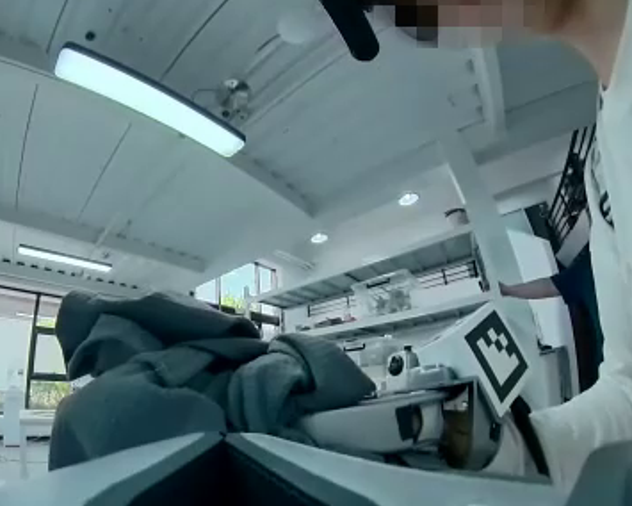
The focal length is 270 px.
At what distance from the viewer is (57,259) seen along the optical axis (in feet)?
7.195

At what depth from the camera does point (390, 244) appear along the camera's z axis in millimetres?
6926

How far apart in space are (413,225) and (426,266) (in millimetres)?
4709

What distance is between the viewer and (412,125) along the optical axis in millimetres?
2329

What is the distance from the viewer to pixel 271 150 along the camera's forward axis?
91.01 inches

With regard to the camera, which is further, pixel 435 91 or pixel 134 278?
pixel 134 278

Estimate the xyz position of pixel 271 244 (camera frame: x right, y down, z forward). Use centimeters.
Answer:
(-53.8, -10.6, 334.8)

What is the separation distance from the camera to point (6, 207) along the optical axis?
1.645m

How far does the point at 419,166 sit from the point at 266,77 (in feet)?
5.082

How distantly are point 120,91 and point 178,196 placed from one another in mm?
1510

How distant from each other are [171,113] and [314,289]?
1.819 m

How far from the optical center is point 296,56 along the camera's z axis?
1616 millimetres

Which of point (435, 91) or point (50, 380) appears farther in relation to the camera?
point (50, 380)

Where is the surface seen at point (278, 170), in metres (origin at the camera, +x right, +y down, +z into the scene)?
(-0.323, -0.783, 2.541)

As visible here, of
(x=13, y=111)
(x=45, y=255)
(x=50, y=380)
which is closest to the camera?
(x=13, y=111)

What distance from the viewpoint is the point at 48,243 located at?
2515 millimetres

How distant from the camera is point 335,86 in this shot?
188.1cm

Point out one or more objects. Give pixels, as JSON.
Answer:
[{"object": "garment", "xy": [168, 359]}]
